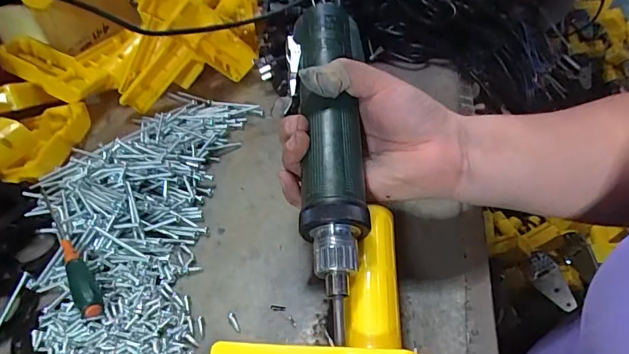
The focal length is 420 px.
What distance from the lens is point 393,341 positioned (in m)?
0.226

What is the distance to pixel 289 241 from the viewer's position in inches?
13.26

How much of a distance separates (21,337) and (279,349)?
209 mm

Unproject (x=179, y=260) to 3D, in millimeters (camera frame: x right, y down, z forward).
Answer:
(-108, 67, 338)

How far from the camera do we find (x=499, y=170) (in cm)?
27.2

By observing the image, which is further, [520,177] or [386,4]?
[386,4]

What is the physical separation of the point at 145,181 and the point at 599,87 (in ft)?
5.134

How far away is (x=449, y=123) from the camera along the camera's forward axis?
0.269 meters

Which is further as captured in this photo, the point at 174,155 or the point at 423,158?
the point at 174,155

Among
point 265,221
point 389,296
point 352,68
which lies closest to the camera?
point 389,296

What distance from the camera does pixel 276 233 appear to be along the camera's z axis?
0.348 m

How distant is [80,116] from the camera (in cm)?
48.3

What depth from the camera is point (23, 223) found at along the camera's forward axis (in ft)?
1.204

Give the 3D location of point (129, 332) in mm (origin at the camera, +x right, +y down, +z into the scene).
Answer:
(-129, 108, 294)

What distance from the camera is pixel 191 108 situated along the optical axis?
491 mm

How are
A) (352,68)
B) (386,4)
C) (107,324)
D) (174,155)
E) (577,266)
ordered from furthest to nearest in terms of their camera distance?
(577,266)
(386,4)
(174,155)
(107,324)
(352,68)

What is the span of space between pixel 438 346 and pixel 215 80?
0.412 m

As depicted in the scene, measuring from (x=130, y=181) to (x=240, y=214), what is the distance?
0.105 m

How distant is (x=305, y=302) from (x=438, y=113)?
0.158 meters

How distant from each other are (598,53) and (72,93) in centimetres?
163.3

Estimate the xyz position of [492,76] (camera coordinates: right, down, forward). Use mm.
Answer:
(212, -120, 504)

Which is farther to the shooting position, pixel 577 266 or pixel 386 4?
pixel 577 266

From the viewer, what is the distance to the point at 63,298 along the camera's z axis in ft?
1.043
